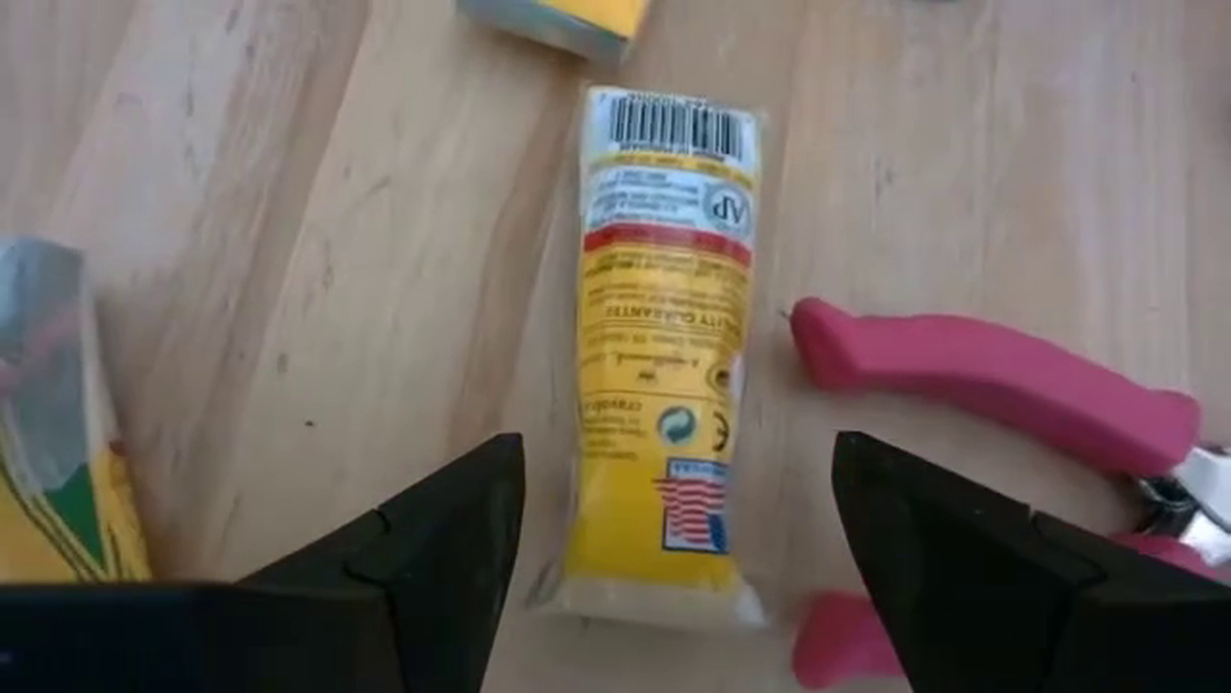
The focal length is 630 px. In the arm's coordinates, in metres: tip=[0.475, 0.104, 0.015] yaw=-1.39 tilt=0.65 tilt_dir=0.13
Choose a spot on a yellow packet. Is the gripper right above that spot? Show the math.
Yellow packet: at (658, 366)
Spot straight below the gripper: (679, 458)
Offset right in the picture ≈ -0.006 m
Offset up in the picture ≈ 0.011 m
Picture right, in the arm's axes = (cos(yaw), sin(yaw)) = (cos(-1.39), sin(-1.39)) = (0.180, -0.984)
Picture up, in the arm's axes = (-sin(yaw), cos(yaw)) = (0.984, 0.180)
Move = offset right * picture right + offset up * picture up = -0.006 * (0.180, -0.984) + 0.011 * (0.984, 0.180) = (0.010, 0.008) m
New position = tip + move = (0.475, 0.104) + (0.010, 0.008) = (0.485, 0.112) m
Distance to move = sqrt(0.010^2 + 0.008^2) = 0.013 m
Lined up (within 0.02 m)? 0.013 < 0.02, so yes
